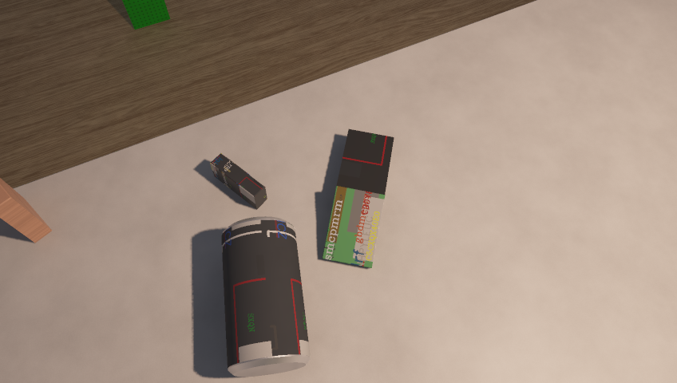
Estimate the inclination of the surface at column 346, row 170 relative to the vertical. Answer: 90 degrees.
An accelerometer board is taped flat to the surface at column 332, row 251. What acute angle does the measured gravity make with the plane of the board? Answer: 70 degrees.
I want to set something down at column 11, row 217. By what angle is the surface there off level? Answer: 90 degrees.
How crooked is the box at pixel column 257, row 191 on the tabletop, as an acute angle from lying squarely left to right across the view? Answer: 38 degrees.
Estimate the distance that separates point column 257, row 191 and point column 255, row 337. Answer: 0.148 m.
